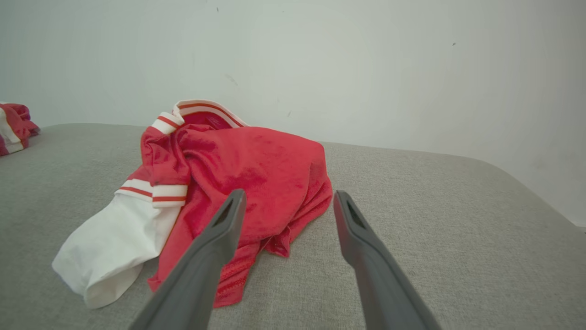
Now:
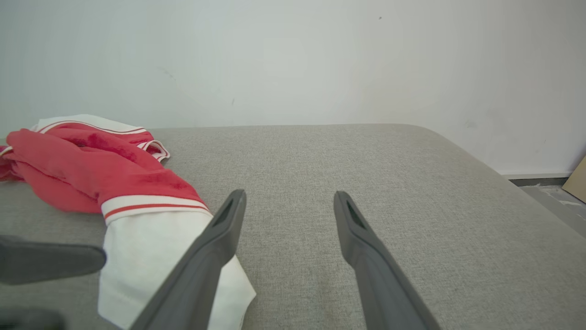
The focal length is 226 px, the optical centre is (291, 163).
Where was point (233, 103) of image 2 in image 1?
[288, 114]
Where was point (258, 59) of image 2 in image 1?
[320, 74]
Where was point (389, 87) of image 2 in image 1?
[453, 115]
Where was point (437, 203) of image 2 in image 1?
[516, 258]
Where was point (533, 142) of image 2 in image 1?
out of view
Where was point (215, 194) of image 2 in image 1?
hidden
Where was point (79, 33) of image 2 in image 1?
[161, 37]
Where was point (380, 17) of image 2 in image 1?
[453, 42]
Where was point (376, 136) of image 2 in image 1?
[441, 169]
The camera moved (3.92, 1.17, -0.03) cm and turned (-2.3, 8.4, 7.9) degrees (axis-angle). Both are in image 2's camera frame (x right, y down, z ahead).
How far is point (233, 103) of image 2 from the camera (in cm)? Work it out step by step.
Same point in image 1: (288, 114)
Lens distortion: small
Corrected for the turn = (288, 114) rotated by (2.3, -8.4, -7.9) degrees = (247, 107)
Parallax in x = 247 - 233 = 14 px
Pixels from centre = 247 - 291 = -44 px
Depth = (focal length * move right - pixels from centre * move ahead) / parallax = (226 * 3.92 - (-44) * (-0.03)) / 14 = (885.92 - 1.32) / 14 = 884.6 / 14 = 63.2 cm
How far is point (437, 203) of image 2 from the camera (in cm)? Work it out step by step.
Same point in image 1: (516, 258)
Lens distortion: too large to triangulate
Depth by eye ~ 25.1 cm
